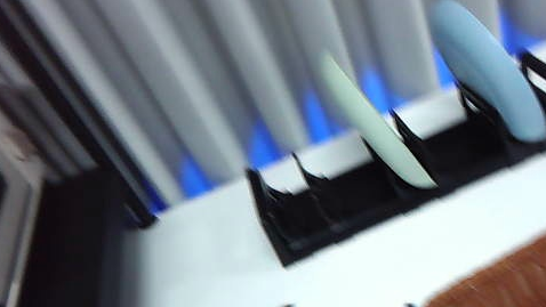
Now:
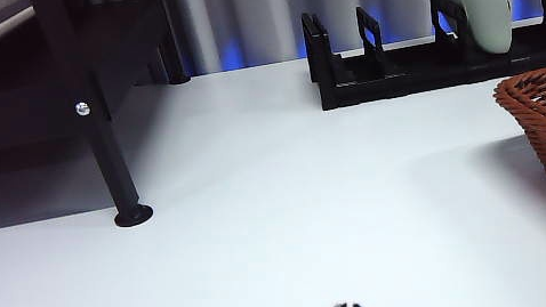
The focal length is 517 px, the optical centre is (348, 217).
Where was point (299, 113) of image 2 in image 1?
[262, 274]
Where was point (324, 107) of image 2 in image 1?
[283, 262]
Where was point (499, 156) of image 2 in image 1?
out of view
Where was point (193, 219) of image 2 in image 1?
out of view
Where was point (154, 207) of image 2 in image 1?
out of view
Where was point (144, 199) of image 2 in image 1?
out of view
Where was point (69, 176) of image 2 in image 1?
out of view
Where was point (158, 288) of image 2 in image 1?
out of view
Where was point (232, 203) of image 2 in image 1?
out of view
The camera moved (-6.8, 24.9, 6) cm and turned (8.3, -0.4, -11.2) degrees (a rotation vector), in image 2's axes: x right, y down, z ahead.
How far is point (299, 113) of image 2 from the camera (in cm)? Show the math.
Same point in image 1: (262, 274)
Lens distortion: small
Without the rotation = (262, 274) rotated by (-8.3, 0.4, 11.2) degrees = (247, 333)
Shift in y = 333 - 113 = 220 px
Pixels from centre = 333 - 217 = 116 px
Depth = (focal length * move down - pixels from centre * move ahead) / shift = (517 * 24.9 - 116 * 6) / 220 = (12873.3 - 696) / 220 = 12177.3 / 220 = 55.4 cm
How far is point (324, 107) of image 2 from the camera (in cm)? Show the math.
Same point in image 1: (283, 262)
Lens distortion: small
Without the rotation = (283, 262) rotated by (-8.3, 0.4, 11.2) degrees = (270, 325)
Shift in y = 325 - 107 = 218 px
Pixels from centre = 325 - 217 = 108 px
Depth = (focal length * move down - pixels from centre * move ahead) / shift = (517 * 24.9 - 108 * 6) / 218 = (12873.3 - 648) / 218 = 12225.3 / 218 = 56.1 cm
